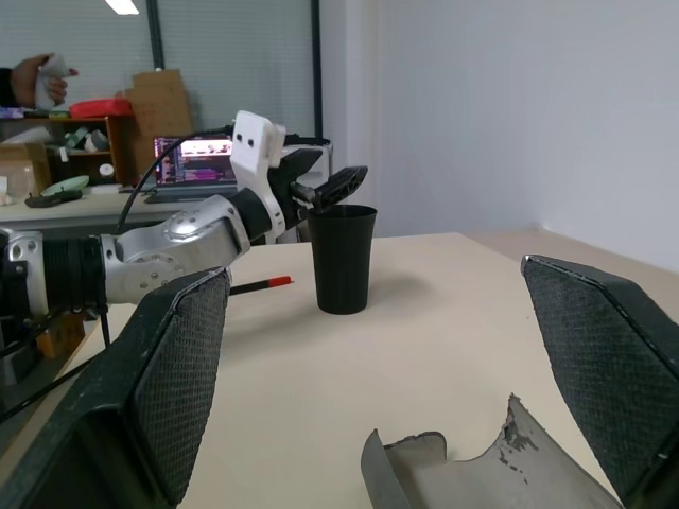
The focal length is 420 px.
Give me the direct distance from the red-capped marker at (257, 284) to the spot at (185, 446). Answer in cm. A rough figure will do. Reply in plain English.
The estimated distance from the spot at (185, 446) to the red-capped marker at (257, 284) is 49 centimeters.

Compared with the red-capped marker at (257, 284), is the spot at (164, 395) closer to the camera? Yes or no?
Yes

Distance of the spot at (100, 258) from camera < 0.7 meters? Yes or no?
Yes

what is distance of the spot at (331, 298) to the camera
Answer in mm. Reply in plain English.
Looking through the camera, the spot at (331, 298) is about 476 millimeters away.

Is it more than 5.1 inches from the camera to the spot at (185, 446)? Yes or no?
No

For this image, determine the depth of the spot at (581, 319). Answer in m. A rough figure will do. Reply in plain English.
In this image, the depth of the spot at (581, 319) is roughly 0.08 meters.

